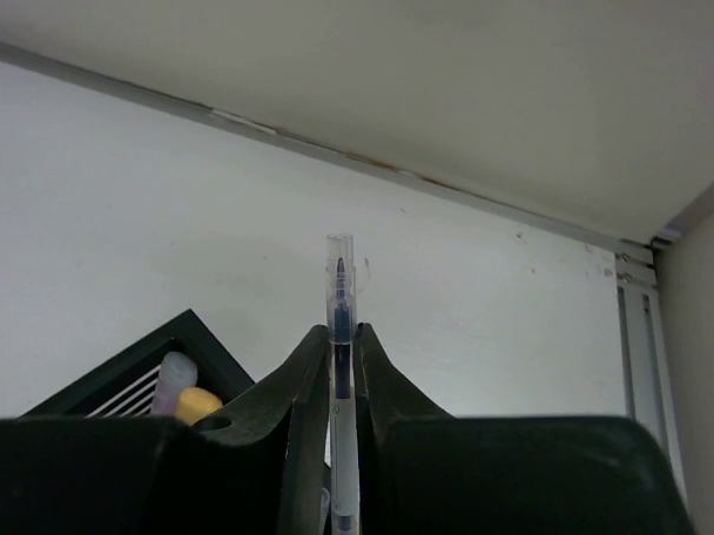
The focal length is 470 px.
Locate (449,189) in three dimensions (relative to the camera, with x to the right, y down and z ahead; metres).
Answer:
(0.107, -0.090, 0.540)

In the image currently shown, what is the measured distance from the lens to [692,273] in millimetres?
484

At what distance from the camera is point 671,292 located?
1.660ft

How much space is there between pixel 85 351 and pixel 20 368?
4.4cm

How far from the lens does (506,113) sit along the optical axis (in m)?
0.46

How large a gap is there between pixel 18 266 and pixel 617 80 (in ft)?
1.80

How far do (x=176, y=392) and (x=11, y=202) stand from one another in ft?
1.04

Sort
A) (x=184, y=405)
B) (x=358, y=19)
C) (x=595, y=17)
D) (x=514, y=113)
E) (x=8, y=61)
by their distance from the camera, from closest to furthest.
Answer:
(x=184, y=405)
(x=595, y=17)
(x=358, y=19)
(x=514, y=113)
(x=8, y=61)

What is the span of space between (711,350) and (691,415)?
2.53 inches

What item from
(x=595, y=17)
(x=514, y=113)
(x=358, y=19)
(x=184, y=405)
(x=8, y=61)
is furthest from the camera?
(x=8, y=61)

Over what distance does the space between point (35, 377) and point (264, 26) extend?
36.9 centimetres

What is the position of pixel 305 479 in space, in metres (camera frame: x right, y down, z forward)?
(-0.007, 0.029, 0.062)

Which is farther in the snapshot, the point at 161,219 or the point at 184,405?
the point at 161,219

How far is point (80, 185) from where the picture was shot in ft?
1.48

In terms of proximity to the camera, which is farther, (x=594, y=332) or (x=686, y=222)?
(x=686, y=222)

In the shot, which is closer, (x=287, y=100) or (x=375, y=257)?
(x=375, y=257)

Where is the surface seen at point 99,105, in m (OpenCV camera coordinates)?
(-0.286, -0.181, 0.515)

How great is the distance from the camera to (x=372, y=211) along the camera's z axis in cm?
49.0

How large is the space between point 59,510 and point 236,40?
0.52 metres

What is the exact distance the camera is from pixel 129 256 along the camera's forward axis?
415 mm

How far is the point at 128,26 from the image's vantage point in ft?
1.62

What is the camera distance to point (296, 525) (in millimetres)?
62

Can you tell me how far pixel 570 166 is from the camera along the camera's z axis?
1.619 ft
